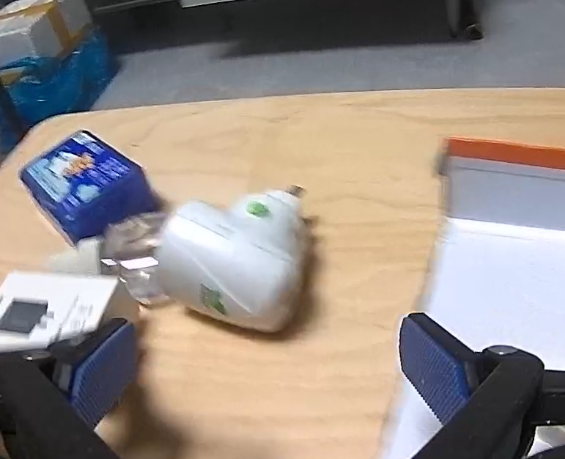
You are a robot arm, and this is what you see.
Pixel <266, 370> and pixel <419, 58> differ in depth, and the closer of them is pixel <266, 370>.
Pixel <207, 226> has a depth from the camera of 22.6 cm.
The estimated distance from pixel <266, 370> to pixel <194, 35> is 134.2 cm.
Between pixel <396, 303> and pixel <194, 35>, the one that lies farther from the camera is pixel <194, 35>.
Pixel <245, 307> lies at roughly 22.3 cm from the camera.
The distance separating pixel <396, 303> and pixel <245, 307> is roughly 7.0 cm.
